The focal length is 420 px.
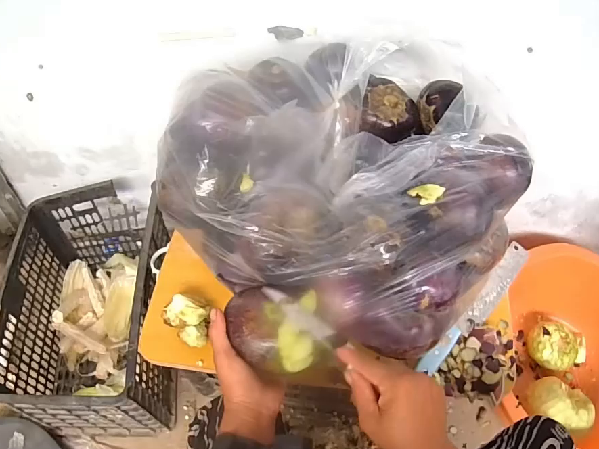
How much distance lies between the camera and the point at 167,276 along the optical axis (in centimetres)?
67.6

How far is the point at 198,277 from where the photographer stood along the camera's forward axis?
2.197 feet

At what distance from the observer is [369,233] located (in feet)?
1.381

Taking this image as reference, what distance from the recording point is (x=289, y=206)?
0.438m

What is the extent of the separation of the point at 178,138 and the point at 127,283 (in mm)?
578

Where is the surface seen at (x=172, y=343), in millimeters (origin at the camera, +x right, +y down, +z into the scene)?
(-193, 173, 591)

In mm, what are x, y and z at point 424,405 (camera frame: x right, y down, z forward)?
(108, 153, 322)

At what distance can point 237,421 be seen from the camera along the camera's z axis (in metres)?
0.366

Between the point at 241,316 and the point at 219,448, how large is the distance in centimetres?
13.1

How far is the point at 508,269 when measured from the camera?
67.5 cm

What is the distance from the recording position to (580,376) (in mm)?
836

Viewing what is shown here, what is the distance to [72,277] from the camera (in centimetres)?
96.1

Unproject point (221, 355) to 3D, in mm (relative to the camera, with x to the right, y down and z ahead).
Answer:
(-78, 127, 391)

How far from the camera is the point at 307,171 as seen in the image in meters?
0.471

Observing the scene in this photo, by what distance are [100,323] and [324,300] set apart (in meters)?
0.647
